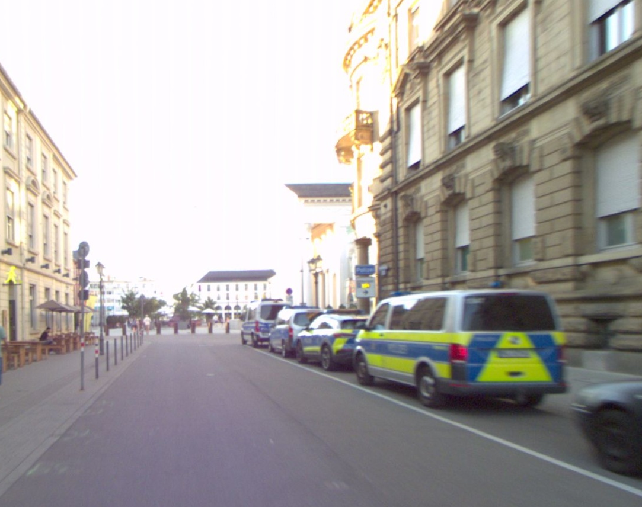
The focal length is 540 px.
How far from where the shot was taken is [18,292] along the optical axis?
21109 mm

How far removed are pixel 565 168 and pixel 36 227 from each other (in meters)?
21.2

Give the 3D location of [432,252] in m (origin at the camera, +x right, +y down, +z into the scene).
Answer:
(4.05, 0.10, 24.15)

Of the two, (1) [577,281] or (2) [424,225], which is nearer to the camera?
(1) [577,281]

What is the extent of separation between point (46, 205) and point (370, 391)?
21.8 meters

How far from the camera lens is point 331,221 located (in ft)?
276

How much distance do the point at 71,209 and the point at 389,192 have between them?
19865mm

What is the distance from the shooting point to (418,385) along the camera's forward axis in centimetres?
984

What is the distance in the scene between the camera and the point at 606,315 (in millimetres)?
15206

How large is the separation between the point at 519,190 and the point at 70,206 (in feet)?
86.0

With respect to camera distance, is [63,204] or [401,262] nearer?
[401,262]

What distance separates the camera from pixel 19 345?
61.0 ft

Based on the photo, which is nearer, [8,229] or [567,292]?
[567,292]

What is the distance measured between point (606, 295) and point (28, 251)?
21293 mm

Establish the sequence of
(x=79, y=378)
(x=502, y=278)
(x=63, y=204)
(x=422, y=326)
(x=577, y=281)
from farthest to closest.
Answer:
(x=63, y=204)
(x=502, y=278)
(x=577, y=281)
(x=79, y=378)
(x=422, y=326)

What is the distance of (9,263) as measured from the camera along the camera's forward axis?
1955cm

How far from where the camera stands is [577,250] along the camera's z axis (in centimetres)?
1648

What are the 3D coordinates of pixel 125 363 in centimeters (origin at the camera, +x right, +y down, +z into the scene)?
(-744, 409, 1901)

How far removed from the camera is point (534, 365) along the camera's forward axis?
895 centimetres

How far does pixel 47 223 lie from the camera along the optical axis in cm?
2690

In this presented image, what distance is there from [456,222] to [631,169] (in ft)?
26.4

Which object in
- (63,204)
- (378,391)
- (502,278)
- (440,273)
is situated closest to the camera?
(378,391)

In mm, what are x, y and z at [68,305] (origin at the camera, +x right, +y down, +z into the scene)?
(-13699, 2656, 26781)
